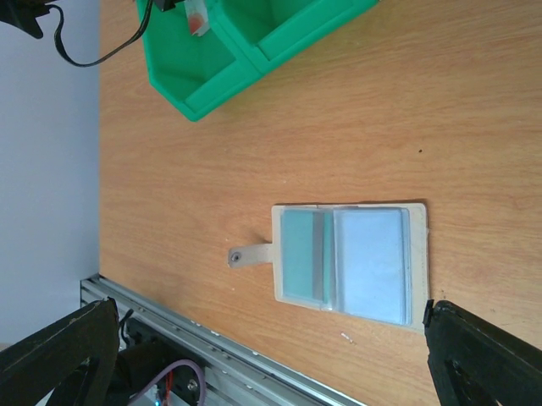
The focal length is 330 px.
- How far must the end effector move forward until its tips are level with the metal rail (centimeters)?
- 26.5 cm.
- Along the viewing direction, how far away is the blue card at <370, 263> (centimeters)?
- 28.6 cm.
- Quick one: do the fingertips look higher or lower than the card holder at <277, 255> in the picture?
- Lower.
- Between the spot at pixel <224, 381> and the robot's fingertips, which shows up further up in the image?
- The robot's fingertips.
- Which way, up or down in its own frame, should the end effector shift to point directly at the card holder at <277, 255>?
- Down.
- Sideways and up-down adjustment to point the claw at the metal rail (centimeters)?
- Left 10.6 cm, down 31.0 cm.
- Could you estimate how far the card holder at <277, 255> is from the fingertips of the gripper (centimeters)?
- 26.3 cm.
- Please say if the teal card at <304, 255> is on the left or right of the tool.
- Right.
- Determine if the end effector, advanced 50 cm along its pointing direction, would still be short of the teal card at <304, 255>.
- No.
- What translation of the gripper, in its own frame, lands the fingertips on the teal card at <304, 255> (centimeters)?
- Right 3.3 cm, down 12.1 cm, forward 20.4 cm.
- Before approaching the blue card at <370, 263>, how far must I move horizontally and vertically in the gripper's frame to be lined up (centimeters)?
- Right 8.5 cm, down 10.1 cm.
